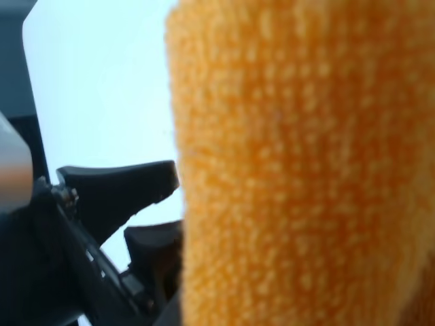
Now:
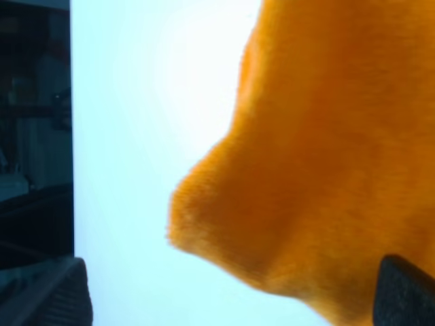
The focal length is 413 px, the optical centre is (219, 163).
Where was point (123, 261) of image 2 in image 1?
out of view
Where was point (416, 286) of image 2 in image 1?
on the gripper
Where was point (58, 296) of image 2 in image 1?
on the gripper
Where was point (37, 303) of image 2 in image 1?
on the gripper
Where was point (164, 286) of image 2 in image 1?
out of view
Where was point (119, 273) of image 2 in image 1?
out of view
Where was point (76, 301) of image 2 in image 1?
on the gripper
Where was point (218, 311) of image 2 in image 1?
out of view
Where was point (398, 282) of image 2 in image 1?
on the gripper
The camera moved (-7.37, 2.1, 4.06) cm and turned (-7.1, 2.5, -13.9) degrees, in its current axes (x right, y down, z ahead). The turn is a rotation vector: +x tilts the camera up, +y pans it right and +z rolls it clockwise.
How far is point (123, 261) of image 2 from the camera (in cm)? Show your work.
In image 1: out of view, so can't triangulate
Depth by eye ≈ 42.7 cm
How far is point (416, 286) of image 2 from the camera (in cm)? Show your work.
In image 1: it moves with the camera, so can't triangulate
Depth by eye ≈ 10.0 cm
